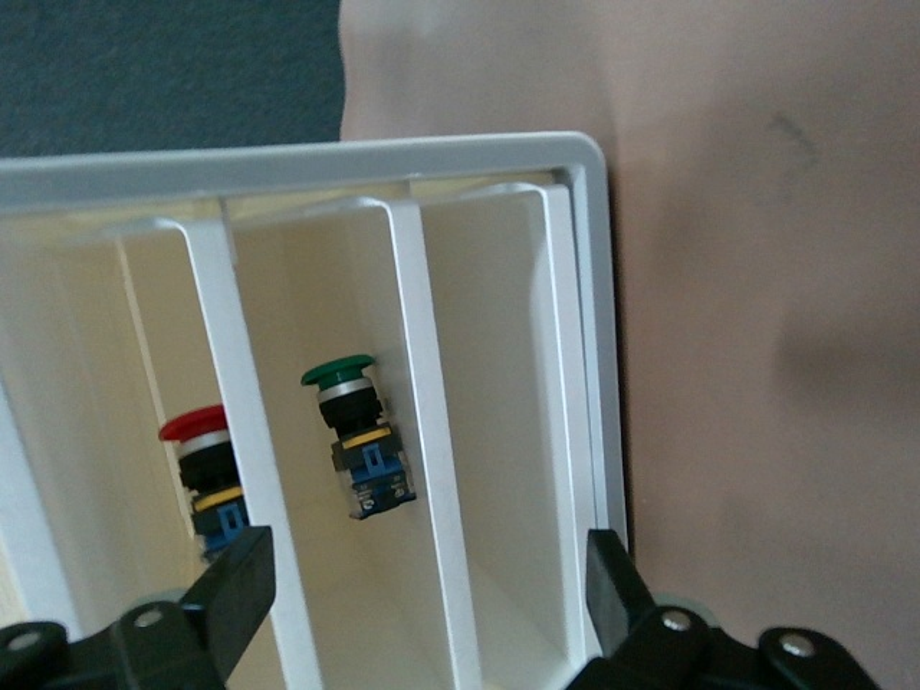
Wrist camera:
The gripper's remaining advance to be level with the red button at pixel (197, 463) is 10 cm.
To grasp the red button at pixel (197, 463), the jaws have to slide left.
